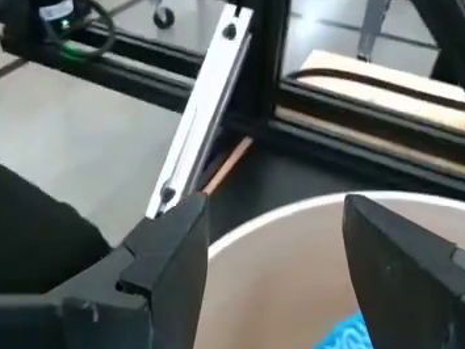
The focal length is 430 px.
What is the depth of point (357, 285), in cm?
9.5
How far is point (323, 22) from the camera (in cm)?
209.3
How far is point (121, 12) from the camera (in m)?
2.081
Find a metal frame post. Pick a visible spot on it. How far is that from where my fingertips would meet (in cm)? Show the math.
Where the fingertips would meet: pixel (270, 211), depth ≈ 10.9 cm
Metal frame post: pixel (204, 113), depth ≈ 27.7 cm
Ahead = object depth - fingertip depth = 27.7 - 10.9 = 16.8 cm
Right of the fingertips ≈ -2.7 cm
Down from the fingertips ≈ -3.5 cm
Total distance = √(ahead² + right² + down²) = √(16.8² + (-2.7)² + (-3.5)²) = 17.4 cm
